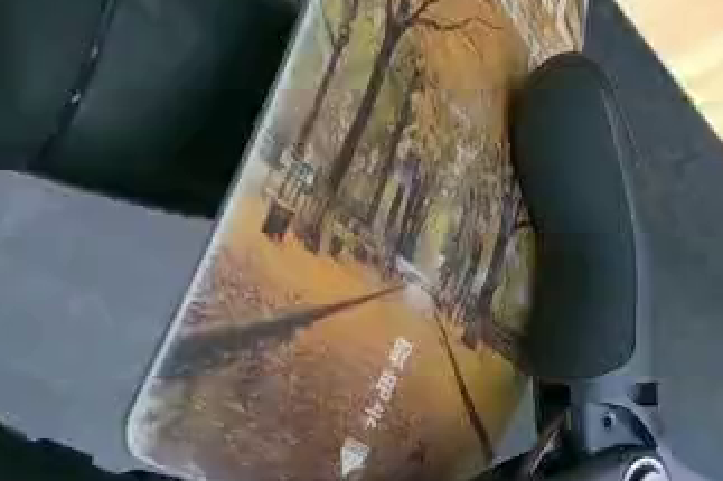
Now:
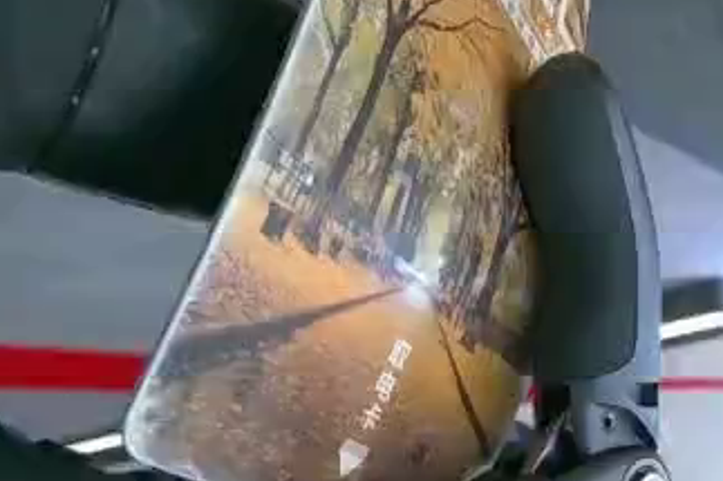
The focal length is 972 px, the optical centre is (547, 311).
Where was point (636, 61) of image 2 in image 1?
out of view
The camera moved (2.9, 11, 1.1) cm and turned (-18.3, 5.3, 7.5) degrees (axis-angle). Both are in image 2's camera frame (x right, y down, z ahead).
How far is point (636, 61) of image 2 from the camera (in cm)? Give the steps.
In image 1: out of view, so can't triangulate
Depth ~ 246.0 cm
